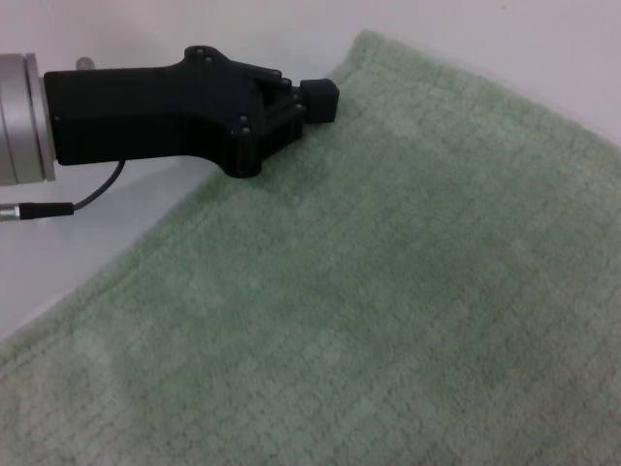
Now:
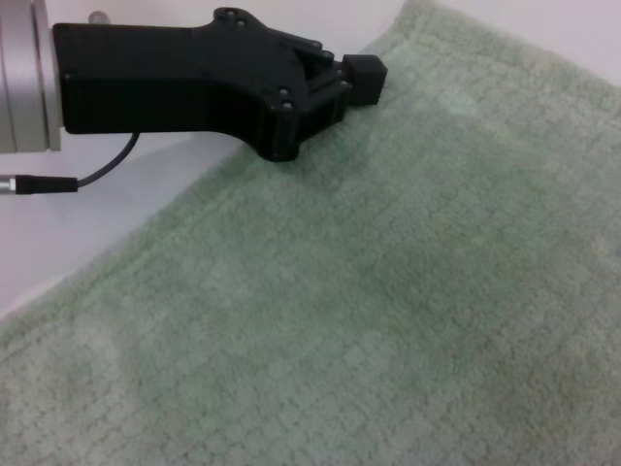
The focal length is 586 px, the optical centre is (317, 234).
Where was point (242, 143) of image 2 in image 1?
[213, 165]
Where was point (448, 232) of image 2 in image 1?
[392, 240]
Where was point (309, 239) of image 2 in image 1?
[273, 252]
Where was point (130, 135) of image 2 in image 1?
[117, 162]
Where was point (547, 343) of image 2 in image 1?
[472, 331]
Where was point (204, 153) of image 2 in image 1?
[182, 180]
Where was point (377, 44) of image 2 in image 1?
[334, 75]
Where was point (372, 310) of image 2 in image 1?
[326, 311]
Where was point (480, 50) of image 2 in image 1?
[421, 77]
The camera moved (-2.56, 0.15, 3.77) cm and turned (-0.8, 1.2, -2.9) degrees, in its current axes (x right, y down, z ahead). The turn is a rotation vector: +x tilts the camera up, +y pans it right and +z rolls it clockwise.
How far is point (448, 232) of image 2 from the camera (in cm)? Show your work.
Same point in image 1: (392, 240)
Lens distortion: small
Without the rotation = (392, 240) rotated by (0.8, -1.2, 2.9) degrees = (379, 235)
Parallax in x = 379 - 448 = -69 px
Pixels from centre = 379 - 317 = 62 px
Depth = (focal length * move right - pixels from centre * move ahead) / parallax = (586 * (-2.56) - 62 * 3.77) / (-69) = (-1500.16 - 233.74) / (-69) = -1733.9 / (-69) = 25.1 cm
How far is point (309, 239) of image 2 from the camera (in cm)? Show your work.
Same point in image 1: (273, 252)
Lens distortion: small
Without the rotation = (273, 252) rotated by (0.8, -1.2, 2.9) degrees = (260, 241)
Parallax in x = 260 - 309 = -49 px
Pixels from centre = 260 - 317 = -57 px
Depth = (focal length * move right - pixels from centre * move ahead) / parallax = (586 * (-2.56) - (-57) * 3.77) / (-49) = (-1500.16 - (-214.89)) / (-49) = -1285.27 / (-49) = 26.2 cm
